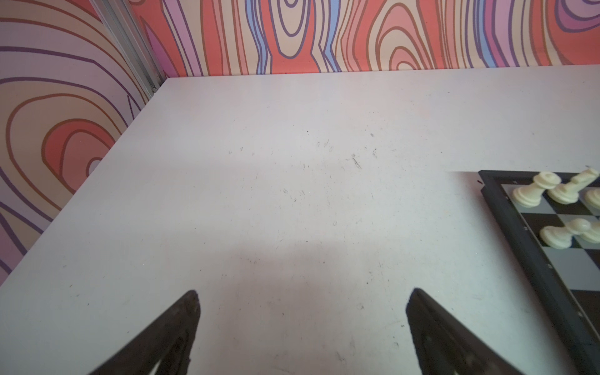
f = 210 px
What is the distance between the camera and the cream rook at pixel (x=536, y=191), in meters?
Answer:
0.163 meters
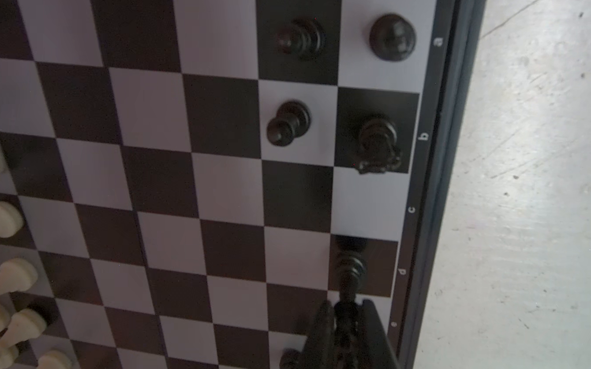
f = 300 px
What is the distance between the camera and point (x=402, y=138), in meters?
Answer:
0.097 meters
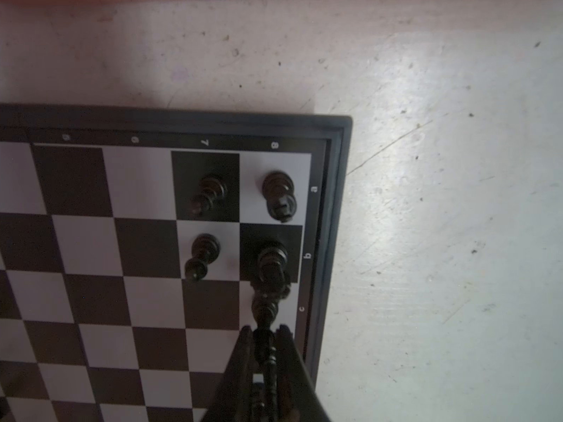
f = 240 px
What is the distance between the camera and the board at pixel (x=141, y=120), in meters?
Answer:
0.084 meters
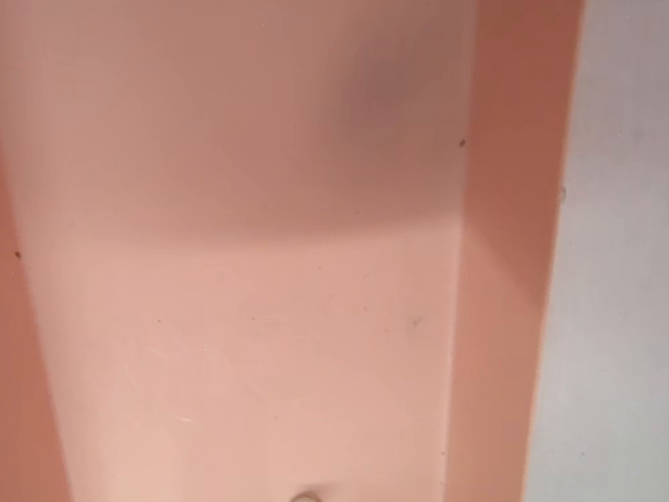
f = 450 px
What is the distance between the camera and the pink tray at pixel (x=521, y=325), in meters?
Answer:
0.163 meters
